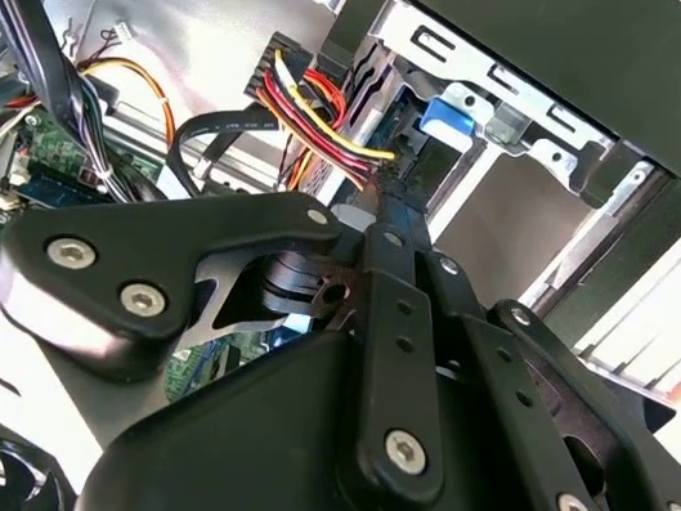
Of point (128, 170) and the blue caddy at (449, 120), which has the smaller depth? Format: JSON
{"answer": "blue caddy at (449, 120)"}
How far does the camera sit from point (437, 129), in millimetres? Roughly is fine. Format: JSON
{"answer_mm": 155}
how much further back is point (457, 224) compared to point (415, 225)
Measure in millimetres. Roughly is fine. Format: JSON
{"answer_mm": 160}
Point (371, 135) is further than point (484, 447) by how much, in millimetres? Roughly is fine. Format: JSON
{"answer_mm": 92}
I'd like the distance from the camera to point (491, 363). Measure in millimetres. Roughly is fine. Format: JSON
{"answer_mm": 88}
